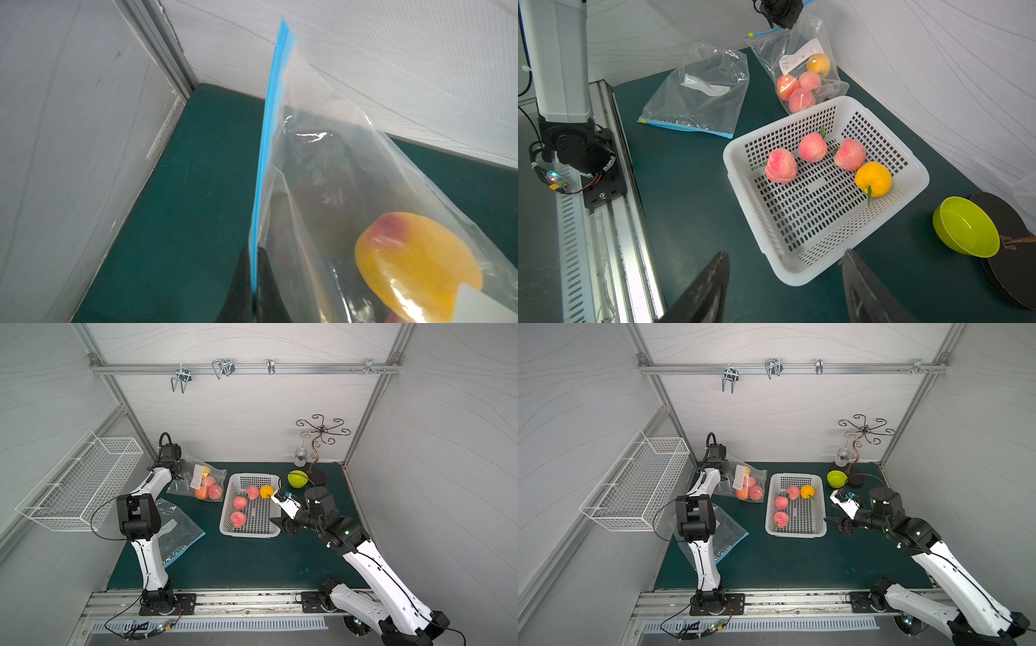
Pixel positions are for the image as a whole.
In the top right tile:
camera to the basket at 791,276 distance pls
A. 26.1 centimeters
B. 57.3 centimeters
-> A. 26.1 centimeters
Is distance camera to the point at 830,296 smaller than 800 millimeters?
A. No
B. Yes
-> B. Yes
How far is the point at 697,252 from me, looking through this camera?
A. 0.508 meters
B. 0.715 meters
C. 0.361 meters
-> C. 0.361 meters
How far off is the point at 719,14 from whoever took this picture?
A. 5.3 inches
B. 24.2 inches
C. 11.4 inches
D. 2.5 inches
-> B. 24.2 inches
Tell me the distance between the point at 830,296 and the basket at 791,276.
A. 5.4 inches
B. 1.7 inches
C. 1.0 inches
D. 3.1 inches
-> A. 5.4 inches
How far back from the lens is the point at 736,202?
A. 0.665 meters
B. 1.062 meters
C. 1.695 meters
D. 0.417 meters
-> D. 0.417 meters
